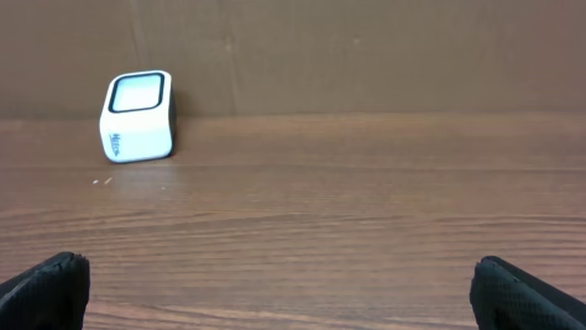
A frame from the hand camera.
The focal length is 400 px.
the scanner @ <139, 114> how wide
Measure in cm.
Roughly 9.4 centimetres.

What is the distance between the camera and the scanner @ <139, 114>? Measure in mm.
Depth: 518 millimetres.

